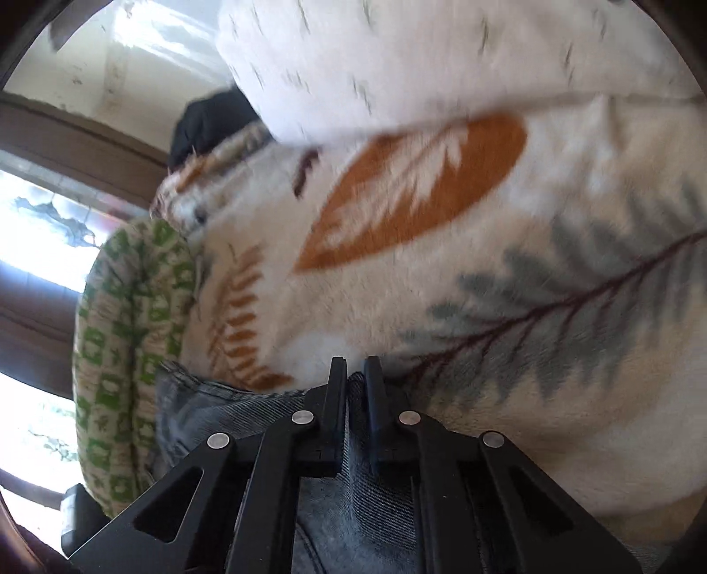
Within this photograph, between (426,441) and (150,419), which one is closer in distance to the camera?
(426,441)

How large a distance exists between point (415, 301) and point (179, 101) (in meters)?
0.978

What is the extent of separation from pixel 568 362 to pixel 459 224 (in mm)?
79

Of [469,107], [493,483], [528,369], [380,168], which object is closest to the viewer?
[493,483]

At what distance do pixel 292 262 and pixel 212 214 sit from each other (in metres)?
0.240

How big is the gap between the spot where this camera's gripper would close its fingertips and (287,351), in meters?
0.061

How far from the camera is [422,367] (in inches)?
4.41

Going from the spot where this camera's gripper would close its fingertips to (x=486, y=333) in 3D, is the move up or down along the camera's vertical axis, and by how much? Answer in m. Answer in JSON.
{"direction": "up", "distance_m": 0.021}

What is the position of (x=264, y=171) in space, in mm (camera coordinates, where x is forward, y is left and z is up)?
(274, 99, 140)

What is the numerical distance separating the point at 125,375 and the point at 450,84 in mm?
439

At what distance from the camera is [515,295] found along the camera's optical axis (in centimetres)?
9.3

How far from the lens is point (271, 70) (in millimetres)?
148

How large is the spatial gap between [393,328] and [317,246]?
0.286 feet

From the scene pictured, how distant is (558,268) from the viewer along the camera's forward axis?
3.27 inches

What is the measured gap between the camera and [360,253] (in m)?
0.156

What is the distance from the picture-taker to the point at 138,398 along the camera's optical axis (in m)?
0.264

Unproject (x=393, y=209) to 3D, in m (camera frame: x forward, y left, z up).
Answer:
(0.150, -0.024, 0.049)

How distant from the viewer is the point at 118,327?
0.833ft

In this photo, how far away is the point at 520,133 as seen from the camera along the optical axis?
105 millimetres

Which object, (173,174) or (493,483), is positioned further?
(173,174)

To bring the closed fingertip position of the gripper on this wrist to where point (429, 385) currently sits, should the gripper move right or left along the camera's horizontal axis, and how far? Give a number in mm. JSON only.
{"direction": "right", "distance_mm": 32}

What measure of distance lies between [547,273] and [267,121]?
0.245 meters

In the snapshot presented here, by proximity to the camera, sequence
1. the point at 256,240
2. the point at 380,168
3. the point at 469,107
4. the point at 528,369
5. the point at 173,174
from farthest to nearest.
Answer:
the point at 173,174 → the point at 256,240 → the point at 380,168 → the point at 469,107 → the point at 528,369

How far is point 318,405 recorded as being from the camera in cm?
9.7

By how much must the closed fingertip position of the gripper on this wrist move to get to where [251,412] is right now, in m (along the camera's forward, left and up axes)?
(0.012, 0.060, -0.032)

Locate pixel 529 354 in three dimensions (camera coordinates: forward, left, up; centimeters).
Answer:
(8.4, -6.6, -2.2)
